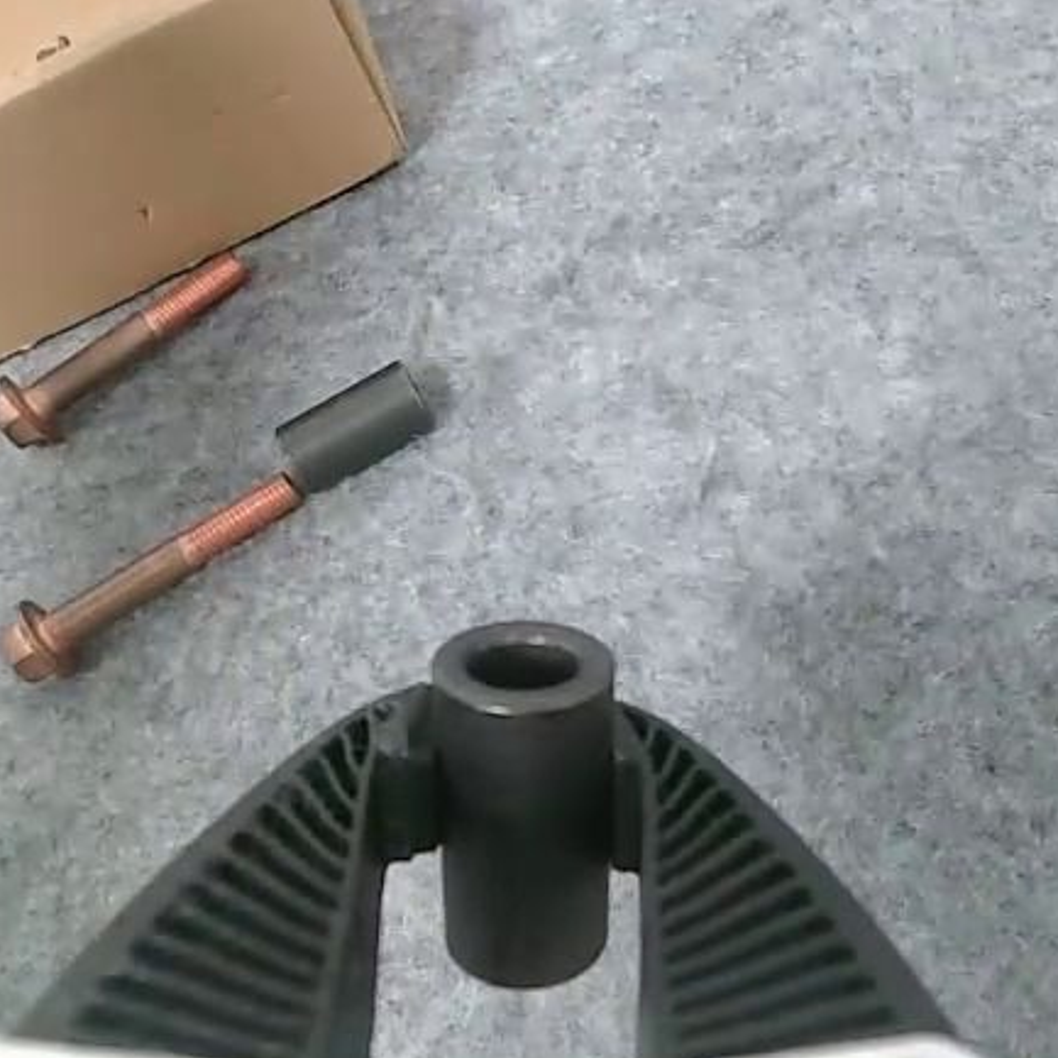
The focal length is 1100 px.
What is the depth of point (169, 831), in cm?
24.1
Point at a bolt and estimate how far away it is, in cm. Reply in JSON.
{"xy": [23, 411], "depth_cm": 27.8}
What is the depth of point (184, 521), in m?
0.273
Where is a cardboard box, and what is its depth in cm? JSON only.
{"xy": [23, 140], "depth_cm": 25.4}
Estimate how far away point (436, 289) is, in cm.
28.7
